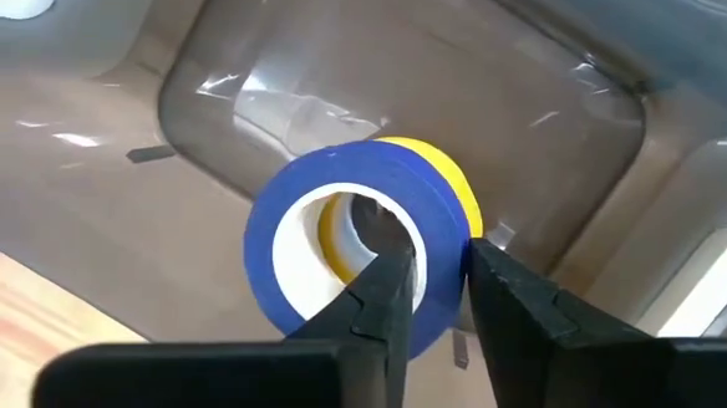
Operator: Does the photo show a grey bin? Return JSON.
Robot: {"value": true}
